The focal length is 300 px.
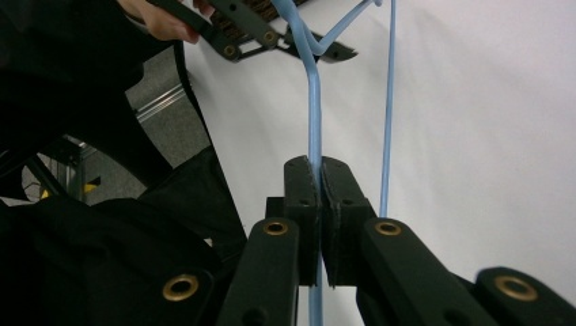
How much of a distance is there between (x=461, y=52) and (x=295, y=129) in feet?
0.527

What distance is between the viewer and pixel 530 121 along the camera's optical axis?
0.213 meters

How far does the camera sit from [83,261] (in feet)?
0.897

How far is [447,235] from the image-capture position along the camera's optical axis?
0.639ft

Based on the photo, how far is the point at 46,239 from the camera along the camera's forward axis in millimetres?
281

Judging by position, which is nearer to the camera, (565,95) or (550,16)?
(565,95)

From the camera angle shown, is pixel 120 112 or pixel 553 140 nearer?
pixel 553 140

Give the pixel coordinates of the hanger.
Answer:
(313,102)

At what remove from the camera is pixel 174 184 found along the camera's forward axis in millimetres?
420

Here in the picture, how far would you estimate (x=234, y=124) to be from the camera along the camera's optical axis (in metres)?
0.301

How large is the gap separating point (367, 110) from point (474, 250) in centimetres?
13.5

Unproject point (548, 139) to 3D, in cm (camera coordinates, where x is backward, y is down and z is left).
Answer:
(-20.3, -1.6, -18.1)

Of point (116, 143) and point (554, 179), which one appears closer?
point (554, 179)

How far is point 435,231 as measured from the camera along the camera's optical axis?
0.650 ft

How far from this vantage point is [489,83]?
0.236 m

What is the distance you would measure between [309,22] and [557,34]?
0.226m

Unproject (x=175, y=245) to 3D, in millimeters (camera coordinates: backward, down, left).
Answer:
(-320, 90, 121)

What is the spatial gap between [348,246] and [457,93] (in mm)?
218
